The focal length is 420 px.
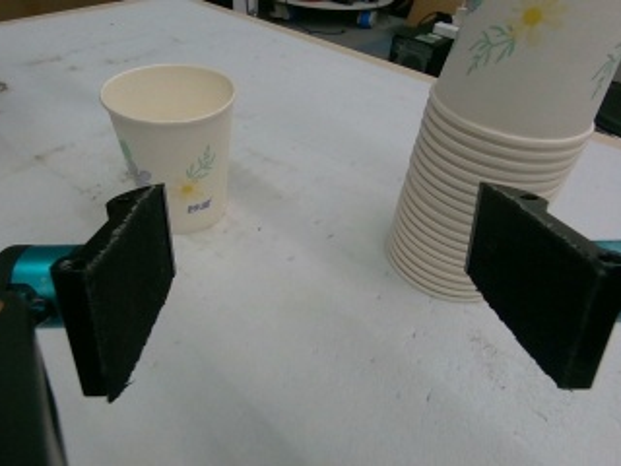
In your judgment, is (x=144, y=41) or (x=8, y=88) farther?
(x=144, y=41)

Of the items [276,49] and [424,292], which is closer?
[424,292]

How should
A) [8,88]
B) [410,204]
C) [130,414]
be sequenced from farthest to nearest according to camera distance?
1. [8,88]
2. [410,204]
3. [130,414]

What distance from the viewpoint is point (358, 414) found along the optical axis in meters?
0.185

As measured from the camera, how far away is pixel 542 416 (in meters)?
0.194

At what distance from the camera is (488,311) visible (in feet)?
0.771

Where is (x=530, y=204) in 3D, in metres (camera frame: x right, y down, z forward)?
(0.048, -0.006, 0.094)

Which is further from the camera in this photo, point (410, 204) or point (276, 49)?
point (276, 49)

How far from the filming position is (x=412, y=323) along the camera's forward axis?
0.734ft

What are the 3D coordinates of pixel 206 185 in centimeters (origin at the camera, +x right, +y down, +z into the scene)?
(-5.9, -2.7, 23.8)

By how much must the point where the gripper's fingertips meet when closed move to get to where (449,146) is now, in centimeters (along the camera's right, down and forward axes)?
(5.9, -4.5, 7.9)

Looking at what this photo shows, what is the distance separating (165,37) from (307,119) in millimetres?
258

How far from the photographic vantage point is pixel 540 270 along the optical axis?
86mm

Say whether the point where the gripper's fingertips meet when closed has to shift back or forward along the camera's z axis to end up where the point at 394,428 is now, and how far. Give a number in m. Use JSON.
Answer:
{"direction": "forward", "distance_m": 0.069}

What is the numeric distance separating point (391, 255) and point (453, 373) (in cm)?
7.6

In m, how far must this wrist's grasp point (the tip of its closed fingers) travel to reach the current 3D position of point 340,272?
0.134

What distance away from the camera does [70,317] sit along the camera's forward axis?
0.068 m

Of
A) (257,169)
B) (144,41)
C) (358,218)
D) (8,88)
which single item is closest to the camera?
(358,218)

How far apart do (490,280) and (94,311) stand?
3.44 inches

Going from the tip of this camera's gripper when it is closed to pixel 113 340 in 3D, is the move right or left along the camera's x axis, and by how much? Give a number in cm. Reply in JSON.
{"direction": "left", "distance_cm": 3.8}

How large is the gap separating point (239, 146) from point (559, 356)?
292 mm

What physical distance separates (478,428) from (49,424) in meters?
0.184

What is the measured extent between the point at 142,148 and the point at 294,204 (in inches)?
4.26

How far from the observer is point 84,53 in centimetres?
45.4

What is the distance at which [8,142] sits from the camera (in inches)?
12.23

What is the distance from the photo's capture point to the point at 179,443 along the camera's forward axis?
16.7 cm

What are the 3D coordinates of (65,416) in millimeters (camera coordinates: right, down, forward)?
(-102, 76, 168)
